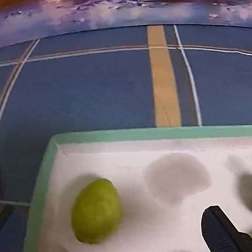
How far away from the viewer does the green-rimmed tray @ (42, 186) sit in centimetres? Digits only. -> 18.9
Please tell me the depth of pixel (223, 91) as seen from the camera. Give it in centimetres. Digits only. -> 26.4
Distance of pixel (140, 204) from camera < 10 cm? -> no
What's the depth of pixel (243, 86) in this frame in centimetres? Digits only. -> 26.7
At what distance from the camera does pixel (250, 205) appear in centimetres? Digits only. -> 18.3
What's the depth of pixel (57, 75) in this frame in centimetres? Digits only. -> 31.1
